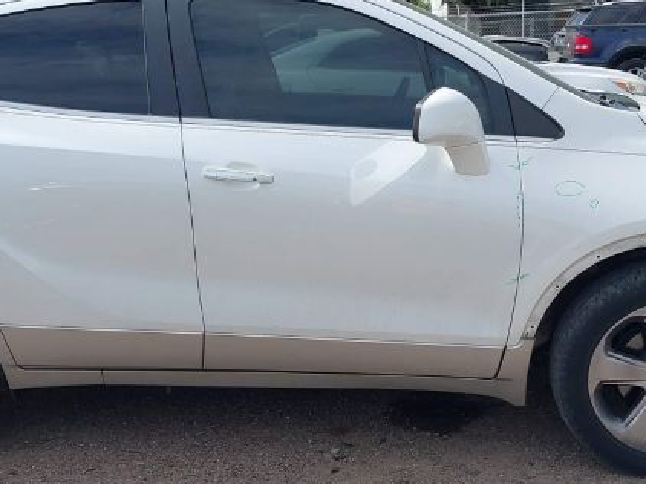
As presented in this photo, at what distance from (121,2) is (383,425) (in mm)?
1968

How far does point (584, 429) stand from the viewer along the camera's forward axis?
12.1 ft

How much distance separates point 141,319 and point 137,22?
109 centimetres

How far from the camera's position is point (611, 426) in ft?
12.1

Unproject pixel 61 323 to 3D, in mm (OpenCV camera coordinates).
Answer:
(-950, 298, 3745)

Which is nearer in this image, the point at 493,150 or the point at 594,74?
the point at 493,150

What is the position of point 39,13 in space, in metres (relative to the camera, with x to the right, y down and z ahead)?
(-1.06, -0.85, 3.84)

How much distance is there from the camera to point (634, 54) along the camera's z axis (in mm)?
17853

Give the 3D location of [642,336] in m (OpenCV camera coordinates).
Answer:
(1.13, 0.33, 3.67)

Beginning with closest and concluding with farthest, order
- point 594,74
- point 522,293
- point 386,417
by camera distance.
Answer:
point 522,293 < point 386,417 < point 594,74

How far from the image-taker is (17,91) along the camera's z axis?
12.4ft

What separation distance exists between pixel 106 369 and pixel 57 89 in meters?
1.05

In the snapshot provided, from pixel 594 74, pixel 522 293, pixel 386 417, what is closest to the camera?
pixel 522 293

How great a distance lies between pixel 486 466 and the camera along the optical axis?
3865 mm

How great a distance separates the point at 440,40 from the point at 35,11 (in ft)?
4.94

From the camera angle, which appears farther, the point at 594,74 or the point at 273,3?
the point at 594,74

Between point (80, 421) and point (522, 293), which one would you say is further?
point (80, 421)

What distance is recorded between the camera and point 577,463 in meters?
3.87

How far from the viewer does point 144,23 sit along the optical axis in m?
3.79

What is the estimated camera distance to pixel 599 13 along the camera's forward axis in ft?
60.1

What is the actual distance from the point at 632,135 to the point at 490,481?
1.34m

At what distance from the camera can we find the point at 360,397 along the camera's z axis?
455cm

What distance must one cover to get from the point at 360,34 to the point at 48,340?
1.60m
